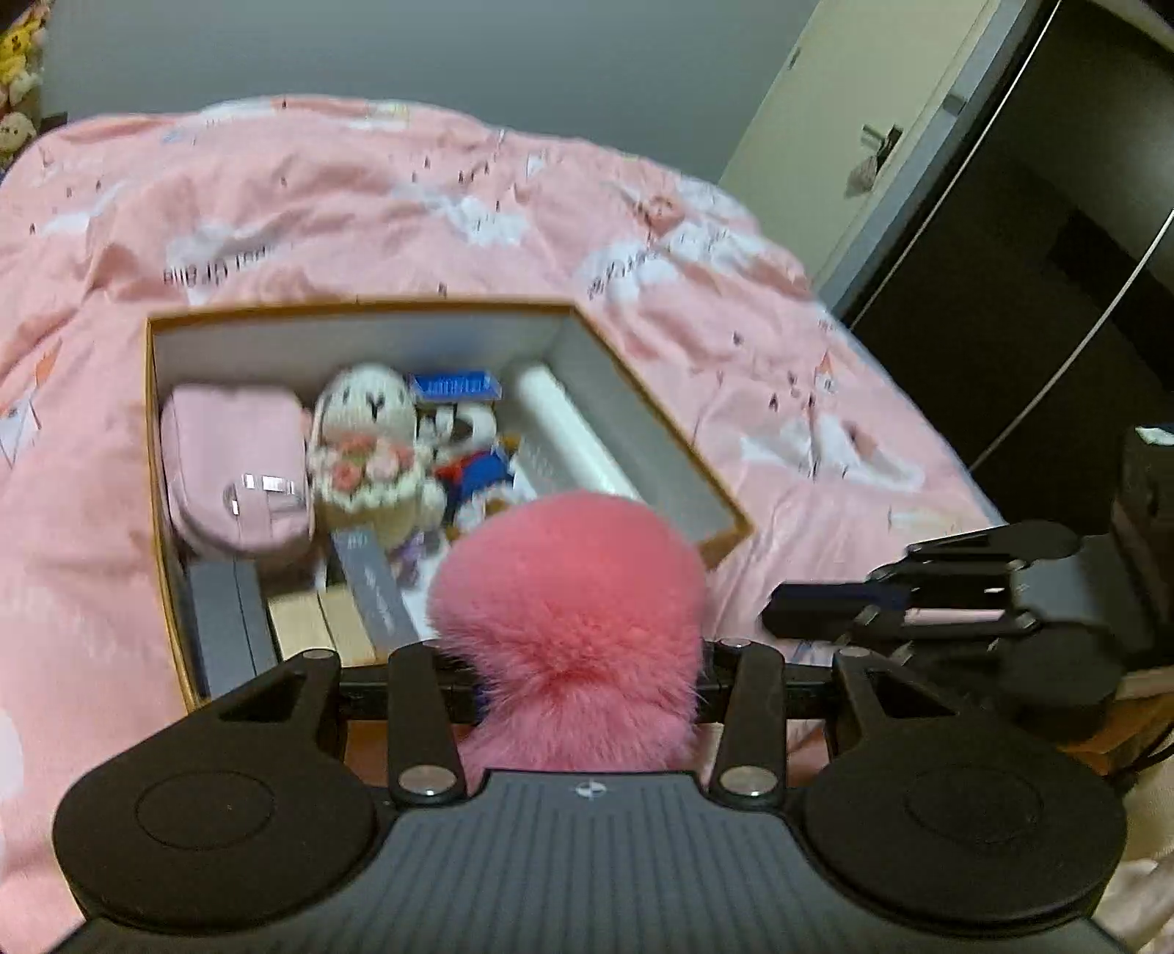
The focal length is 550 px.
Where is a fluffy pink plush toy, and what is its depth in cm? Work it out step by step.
Location: (573, 609)
Opposite edges: (440, 644), (701, 625)
Size in the image = sqrt((701 - 440)^2 + (644 - 625)^2) = 262 px
Actual size ≈ 5.2 cm
Distance = focal length * actual size / size in the image = 550 * 5.2 / 262 = 10.9 cm
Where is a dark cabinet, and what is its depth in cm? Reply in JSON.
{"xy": [1028, 257], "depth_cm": 137.8}
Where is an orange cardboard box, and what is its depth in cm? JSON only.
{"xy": [646, 389], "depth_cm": 35.7}
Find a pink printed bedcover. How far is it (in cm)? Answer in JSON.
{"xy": [367, 205], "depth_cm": 56.2}
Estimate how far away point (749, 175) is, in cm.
229.8
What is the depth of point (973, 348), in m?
1.658
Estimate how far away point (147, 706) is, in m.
0.166
